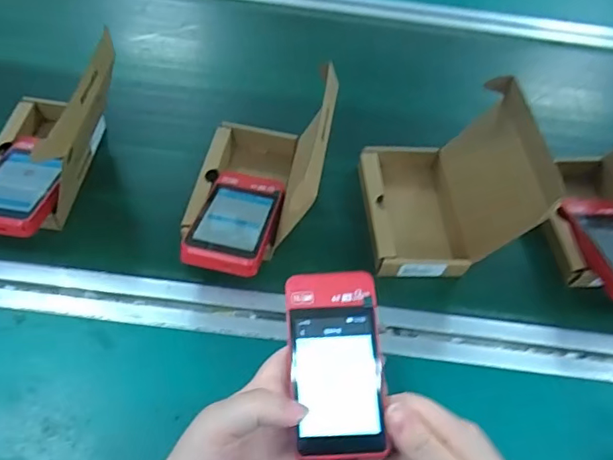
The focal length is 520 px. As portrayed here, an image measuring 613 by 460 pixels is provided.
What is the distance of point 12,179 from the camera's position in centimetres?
44.2

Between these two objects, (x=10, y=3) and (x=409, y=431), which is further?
(x=10, y=3)

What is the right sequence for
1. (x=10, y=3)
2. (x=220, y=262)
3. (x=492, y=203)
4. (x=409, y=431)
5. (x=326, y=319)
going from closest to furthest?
(x=409, y=431) → (x=326, y=319) → (x=220, y=262) → (x=492, y=203) → (x=10, y=3)

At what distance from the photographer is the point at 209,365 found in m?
0.40

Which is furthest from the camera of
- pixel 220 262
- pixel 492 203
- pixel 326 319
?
pixel 492 203

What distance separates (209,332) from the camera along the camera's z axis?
0.41 metres

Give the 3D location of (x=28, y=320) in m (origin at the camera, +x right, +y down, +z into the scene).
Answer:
(-0.222, 0.072, 0.406)

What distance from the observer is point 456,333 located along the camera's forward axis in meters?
0.44

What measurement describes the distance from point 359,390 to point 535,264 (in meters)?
0.25

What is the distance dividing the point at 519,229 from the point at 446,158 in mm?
125

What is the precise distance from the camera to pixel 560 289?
0.49 m

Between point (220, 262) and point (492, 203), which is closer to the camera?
point (220, 262)

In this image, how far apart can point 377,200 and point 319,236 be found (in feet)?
0.21

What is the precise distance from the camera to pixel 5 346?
1.284ft

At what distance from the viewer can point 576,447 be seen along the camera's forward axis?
408 mm

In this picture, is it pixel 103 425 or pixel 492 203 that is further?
pixel 492 203

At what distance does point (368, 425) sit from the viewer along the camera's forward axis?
32.8cm

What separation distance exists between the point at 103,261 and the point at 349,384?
9.63 inches

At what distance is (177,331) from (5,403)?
0.13 metres

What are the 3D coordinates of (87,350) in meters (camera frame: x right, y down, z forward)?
(-0.170, 0.093, 0.396)

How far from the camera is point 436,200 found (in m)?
0.53

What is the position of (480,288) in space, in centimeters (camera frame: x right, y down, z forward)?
(16.0, 5.4, 48.0)

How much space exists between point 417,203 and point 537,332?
164 millimetres
